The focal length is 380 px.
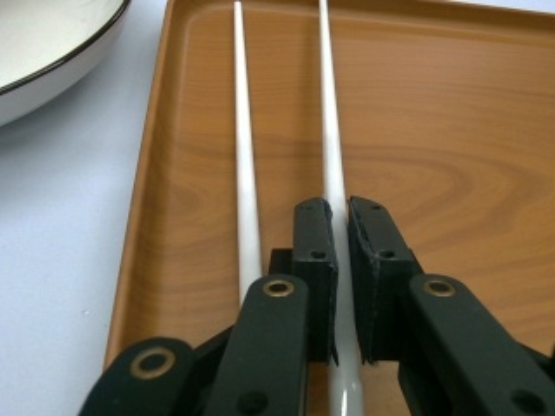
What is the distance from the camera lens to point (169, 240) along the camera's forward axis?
116 mm

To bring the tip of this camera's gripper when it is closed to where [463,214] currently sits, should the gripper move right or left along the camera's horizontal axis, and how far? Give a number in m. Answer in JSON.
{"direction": "right", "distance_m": 0.053}

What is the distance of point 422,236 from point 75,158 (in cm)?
12.3

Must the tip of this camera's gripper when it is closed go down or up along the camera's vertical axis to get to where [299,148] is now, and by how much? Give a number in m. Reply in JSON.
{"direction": "up", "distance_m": 0.030}

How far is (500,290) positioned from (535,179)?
0.201 ft

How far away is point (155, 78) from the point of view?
0.140m

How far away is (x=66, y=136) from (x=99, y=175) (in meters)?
0.023

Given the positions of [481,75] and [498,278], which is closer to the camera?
[498,278]

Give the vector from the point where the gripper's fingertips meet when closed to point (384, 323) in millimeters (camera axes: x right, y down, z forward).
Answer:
(6, 16, -37)

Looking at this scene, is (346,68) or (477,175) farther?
(346,68)

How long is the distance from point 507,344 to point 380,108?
0.128 metres

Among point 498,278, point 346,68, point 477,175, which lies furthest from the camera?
point 346,68

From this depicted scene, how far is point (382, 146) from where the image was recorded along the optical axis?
0.151m

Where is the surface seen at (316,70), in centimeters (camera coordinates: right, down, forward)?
(1.8, -6.4, 17.4)

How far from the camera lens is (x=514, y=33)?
8.76 inches

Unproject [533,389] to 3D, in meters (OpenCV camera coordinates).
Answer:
(0.033, 0.023, 0.046)

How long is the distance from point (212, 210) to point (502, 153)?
0.125 meters

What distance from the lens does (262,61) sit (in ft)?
0.567

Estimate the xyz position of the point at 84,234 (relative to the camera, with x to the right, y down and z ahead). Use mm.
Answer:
(-59, 8, 118)

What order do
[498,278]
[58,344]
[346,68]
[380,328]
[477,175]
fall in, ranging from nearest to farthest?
1. [380,328]
2. [58,344]
3. [498,278]
4. [477,175]
5. [346,68]

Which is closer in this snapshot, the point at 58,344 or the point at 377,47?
the point at 58,344

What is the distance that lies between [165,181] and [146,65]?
0.069 meters

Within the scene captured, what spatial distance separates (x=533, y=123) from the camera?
17.3 cm

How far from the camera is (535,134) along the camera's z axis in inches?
6.63

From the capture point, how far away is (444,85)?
182mm

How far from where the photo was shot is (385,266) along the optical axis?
75mm

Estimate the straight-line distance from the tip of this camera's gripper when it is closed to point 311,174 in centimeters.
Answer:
3.1
